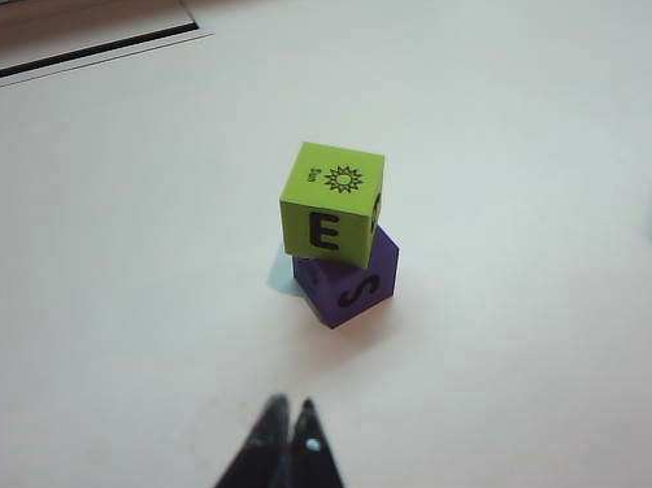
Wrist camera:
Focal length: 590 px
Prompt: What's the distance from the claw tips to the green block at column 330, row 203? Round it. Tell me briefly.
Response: The green block at column 330, row 203 is located 23 centimetres from the end effector's fingertips.

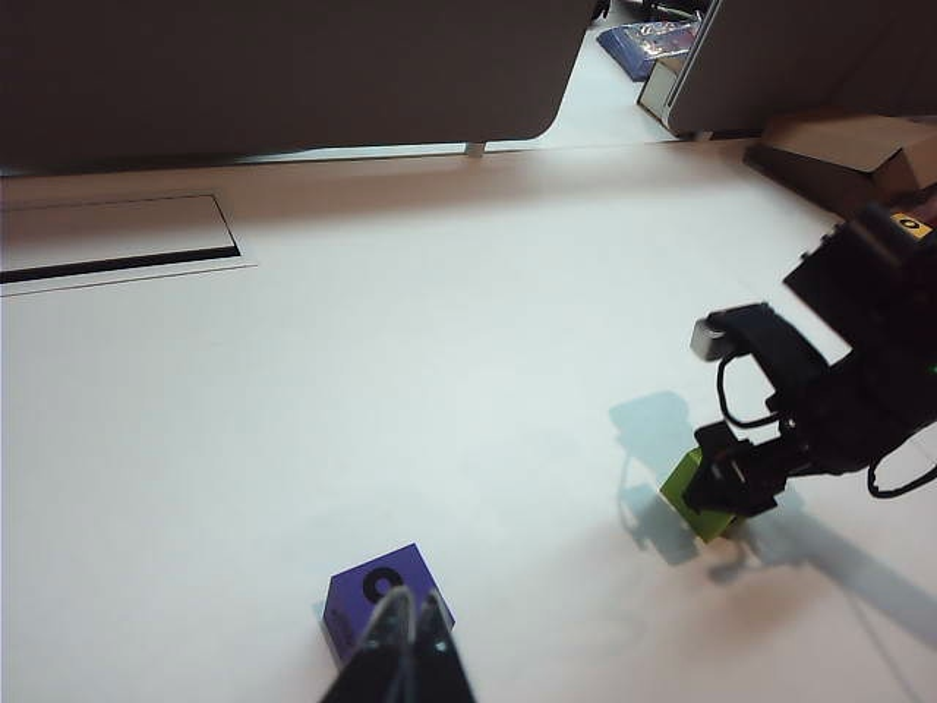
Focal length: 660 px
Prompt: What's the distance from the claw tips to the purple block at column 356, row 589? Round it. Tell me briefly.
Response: The purple block at column 356, row 589 is located 28 centimetres from the end effector's fingertips.

